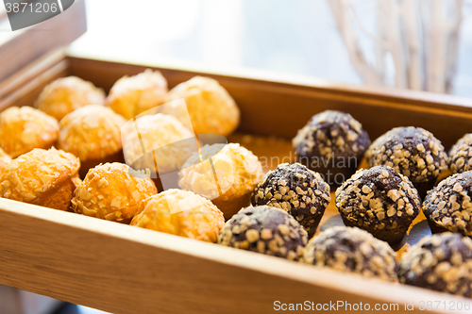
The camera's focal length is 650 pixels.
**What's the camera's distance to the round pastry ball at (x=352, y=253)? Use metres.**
0.440

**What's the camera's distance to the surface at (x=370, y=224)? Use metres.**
0.532

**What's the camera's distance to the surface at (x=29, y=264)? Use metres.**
0.491

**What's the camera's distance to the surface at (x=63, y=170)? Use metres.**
0.567

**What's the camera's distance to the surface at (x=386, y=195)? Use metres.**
0.532

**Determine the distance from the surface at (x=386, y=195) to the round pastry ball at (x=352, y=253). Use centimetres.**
10.7

